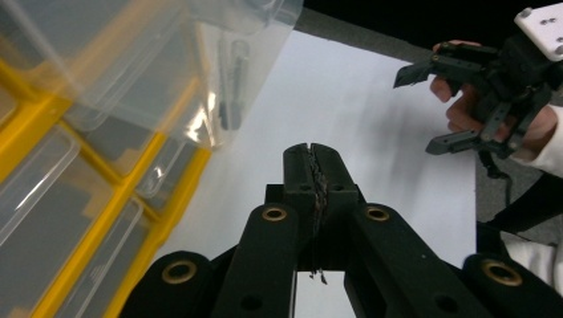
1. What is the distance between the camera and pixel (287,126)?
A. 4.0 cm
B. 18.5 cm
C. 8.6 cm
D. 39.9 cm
D. 39.9 cm
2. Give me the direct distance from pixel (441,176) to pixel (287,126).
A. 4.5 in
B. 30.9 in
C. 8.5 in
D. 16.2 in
C. 8.5 in
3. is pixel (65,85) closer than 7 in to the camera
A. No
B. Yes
B. Yes
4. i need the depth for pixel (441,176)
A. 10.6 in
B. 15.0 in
B. 15.0 in
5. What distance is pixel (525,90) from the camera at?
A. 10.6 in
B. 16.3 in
A. 10.6 in
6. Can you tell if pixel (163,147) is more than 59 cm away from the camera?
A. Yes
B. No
B. No
